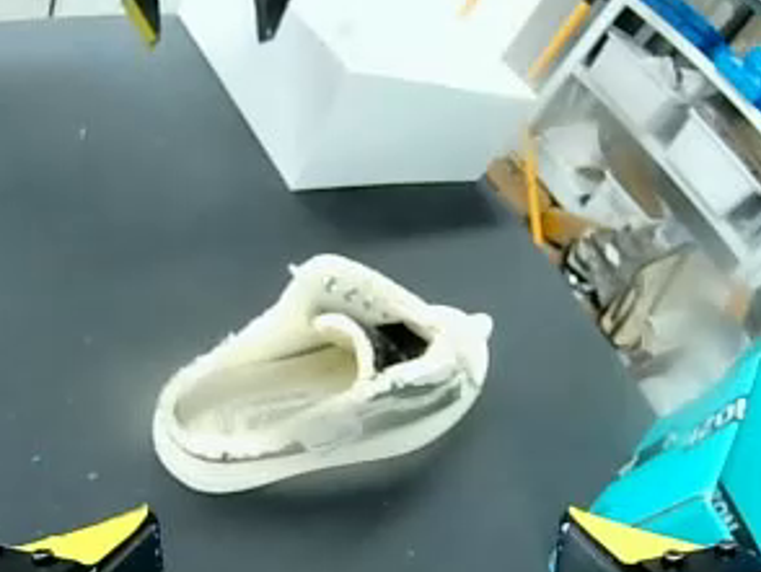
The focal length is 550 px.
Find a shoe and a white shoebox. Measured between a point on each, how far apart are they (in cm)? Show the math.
Shoe: pixel (353, 374), depth ≈ 34.2 cm
White shoebox: pixel (376, 89), depth ≈ 44.7 cm
Offset in the image plane ≈ 23.9 cm
Depth offset = 44.7 - 34.2 = 10.5 cm
Total distance = √(offset in the image plane² + depth offset²) = √(23.9² + 10.5²) = 26.1 cm
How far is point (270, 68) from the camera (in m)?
0.497
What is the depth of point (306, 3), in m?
0.468
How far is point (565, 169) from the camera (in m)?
2.405
